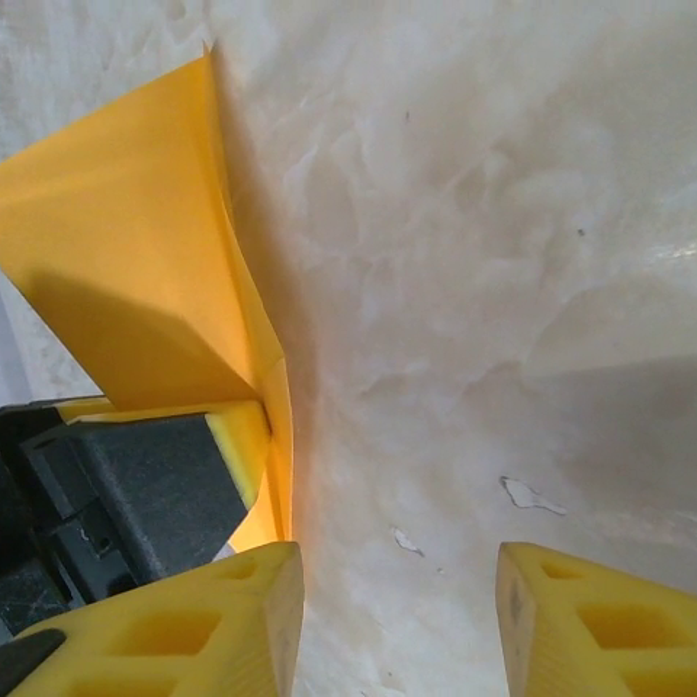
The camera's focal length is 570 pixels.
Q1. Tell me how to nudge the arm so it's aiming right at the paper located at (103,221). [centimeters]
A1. 10.3 to the left, 2.8 up

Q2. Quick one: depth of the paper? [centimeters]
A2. 19.9

